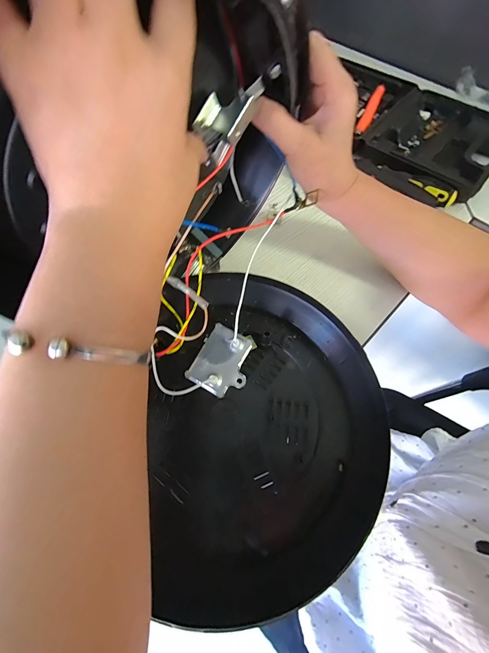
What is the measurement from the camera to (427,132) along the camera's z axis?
1.528ft

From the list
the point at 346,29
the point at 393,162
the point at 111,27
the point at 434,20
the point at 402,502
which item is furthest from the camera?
the point at 346,29

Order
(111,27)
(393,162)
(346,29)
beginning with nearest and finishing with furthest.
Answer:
(111,27) < (393,162) < (346,29)

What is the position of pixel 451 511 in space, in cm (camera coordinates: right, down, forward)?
(15.9, 14.3, 22.4)

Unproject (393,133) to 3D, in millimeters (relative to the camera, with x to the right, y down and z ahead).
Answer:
(228, -296, 444)

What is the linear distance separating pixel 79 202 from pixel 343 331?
223mm

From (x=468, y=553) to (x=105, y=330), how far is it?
10.53 inches

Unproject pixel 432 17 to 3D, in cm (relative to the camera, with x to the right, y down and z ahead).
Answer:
(33.5, -55.1, 51.7)

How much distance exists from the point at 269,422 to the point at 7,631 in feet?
0.639

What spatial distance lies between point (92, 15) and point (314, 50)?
15.6 cm

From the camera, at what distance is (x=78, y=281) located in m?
0.120

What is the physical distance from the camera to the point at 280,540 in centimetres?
20.7

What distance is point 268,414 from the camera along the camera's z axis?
10.33 inches

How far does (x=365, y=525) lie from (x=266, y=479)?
7.6 cm

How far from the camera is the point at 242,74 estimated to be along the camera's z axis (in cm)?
22.6

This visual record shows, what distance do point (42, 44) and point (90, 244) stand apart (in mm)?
71

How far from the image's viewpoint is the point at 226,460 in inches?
9.62

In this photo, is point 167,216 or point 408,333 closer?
point 167,216

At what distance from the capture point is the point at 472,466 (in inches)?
9.21

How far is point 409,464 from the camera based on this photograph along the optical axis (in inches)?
16.23

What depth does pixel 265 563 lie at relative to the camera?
197 millimetres

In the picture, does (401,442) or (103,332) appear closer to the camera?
(103,332)

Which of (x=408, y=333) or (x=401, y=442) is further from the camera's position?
(x=408, y=333)
